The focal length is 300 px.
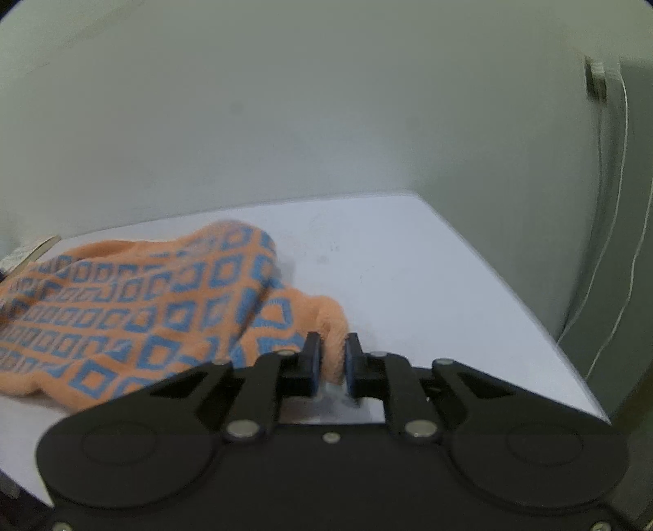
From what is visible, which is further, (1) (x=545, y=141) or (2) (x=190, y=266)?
(1) (x=545, y=141)

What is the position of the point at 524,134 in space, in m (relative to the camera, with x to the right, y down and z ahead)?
(0.403, -0.315, 0.497)

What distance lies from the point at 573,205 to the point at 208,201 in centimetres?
85.5

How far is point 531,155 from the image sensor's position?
0.520 meters

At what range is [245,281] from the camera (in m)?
0.249

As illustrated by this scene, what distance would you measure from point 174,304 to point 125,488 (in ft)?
0.793

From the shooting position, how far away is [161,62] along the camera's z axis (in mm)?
400

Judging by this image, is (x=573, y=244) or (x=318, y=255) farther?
(x=573, y=244)

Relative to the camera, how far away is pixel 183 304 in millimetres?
249

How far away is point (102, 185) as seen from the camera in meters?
0.508

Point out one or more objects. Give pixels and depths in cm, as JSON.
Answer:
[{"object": "table", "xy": [428, 278], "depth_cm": 34.9}, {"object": "towel", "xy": [134, 302], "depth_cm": 27.1}]

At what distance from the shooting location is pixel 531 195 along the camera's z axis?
566 mm

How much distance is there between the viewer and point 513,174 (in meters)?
0.543

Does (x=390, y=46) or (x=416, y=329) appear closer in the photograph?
(x=416, y=329)

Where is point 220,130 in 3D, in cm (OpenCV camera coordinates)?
(-21.3, -28.4, 48.6)

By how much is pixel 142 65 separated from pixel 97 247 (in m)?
0.380

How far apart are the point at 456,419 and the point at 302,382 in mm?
50

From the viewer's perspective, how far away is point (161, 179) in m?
0.519
